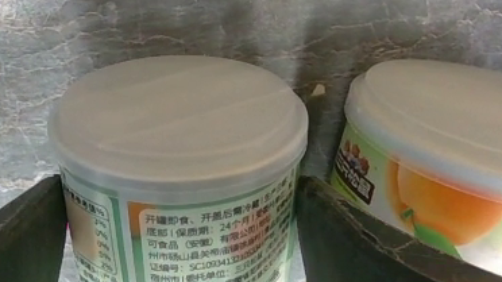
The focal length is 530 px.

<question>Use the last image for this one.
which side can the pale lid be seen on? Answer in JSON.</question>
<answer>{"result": "left"}</answer>
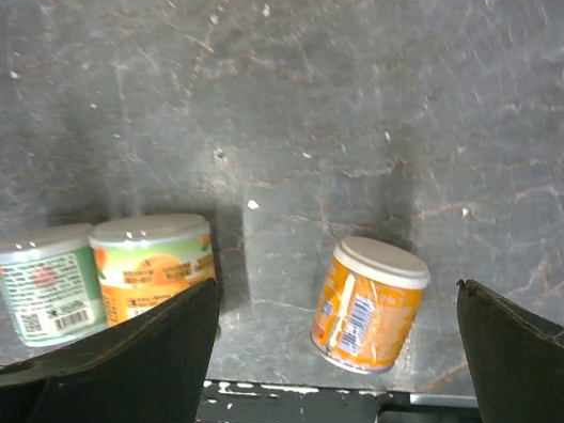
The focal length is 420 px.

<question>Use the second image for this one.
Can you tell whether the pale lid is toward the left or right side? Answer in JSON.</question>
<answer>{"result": "right"}</answer>
